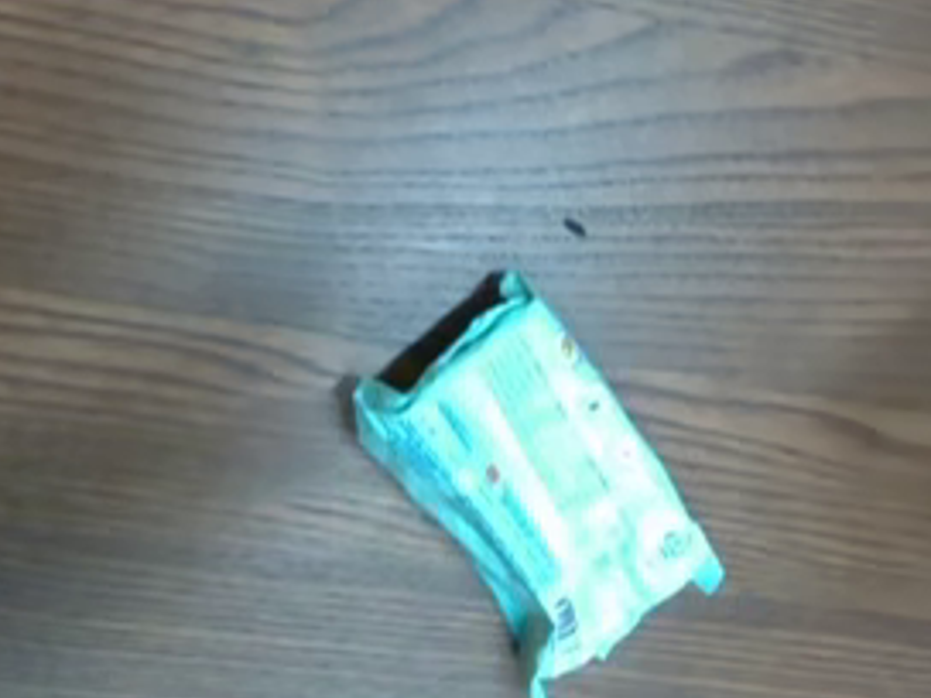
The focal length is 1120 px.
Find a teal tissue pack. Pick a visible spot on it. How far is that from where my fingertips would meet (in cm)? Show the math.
Where the fingertips would meet: pixel (433, 640), depth ≈ 9.5 cm
Teal tissue pack: pixel (494, 425), depth ≈ 33.7 cm
Ahead = object depth - fingertip depth = 33.7 - 9.5 = 24.2 cm
Right of the fingertips ≈ 1.6 cm
Down from the fingertips ≈ 2.0 cm
Total distance = sqrt(ahead^2 + right^2 + down^2) = sqrt(24.2^2 + 1.6^2 + 2.0^2) = 24.3 cm
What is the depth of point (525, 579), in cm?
34.1
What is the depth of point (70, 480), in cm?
34.1
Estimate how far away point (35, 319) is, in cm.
33.9
